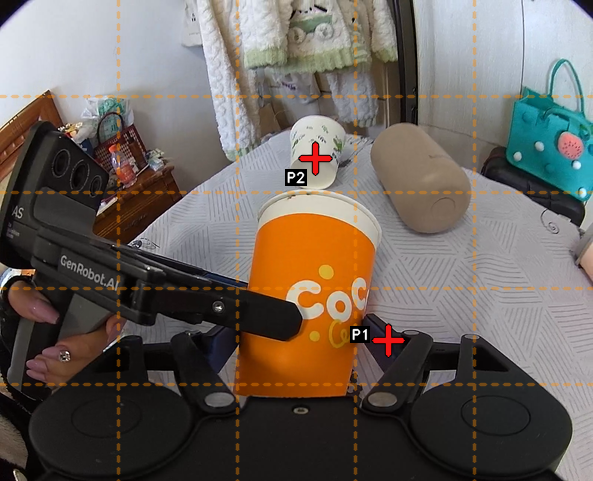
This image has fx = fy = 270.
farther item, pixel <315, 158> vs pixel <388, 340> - pixel <315, 158>
